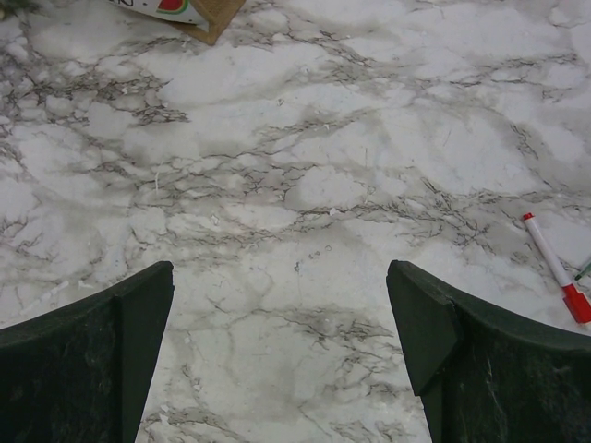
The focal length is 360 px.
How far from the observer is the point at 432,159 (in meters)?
0.362

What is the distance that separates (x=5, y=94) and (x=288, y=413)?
492mm

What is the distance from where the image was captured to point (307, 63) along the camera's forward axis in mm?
396

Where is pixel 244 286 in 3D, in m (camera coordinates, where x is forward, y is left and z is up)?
(0.363, 0.053, -0.063)

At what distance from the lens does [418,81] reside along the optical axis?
0.377 meters

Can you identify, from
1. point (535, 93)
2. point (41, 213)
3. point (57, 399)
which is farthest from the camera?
point (41, 213)

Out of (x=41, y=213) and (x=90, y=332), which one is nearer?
(x=90, y=332)

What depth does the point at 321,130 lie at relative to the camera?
381 mm

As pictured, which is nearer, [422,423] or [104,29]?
[422,423]

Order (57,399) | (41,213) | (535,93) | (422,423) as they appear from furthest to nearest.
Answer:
1. (41,213)
2. (535,93)
3. (422,423)
4. (57,399)

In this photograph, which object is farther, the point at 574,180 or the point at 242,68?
the point at 242,68

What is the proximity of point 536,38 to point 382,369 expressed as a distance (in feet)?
1.207

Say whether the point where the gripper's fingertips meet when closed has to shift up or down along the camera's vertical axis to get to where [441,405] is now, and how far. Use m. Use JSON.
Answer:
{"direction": "down", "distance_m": 0.032}

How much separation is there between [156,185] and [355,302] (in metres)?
0.243

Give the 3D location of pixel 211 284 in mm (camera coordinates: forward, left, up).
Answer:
(368, 87, -62)

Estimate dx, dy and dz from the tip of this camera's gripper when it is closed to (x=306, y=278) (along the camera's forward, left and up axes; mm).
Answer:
(208, -15, -36)

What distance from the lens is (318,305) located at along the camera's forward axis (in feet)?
1.154

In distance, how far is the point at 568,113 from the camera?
353 mm

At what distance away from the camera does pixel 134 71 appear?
0.420 m

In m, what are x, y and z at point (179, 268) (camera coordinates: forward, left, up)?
(0.374, 0.121, -0.046)

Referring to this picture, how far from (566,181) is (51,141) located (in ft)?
1.808

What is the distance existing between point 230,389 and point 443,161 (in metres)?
0.306

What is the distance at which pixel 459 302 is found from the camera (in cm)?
9.7

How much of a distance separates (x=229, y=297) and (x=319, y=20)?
0.317 metres

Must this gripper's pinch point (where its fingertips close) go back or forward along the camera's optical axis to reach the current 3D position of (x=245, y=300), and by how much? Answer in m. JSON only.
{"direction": "forward", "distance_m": 0.212}

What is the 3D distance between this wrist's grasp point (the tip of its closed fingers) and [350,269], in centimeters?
21.4

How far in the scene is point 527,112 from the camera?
358 millimetres
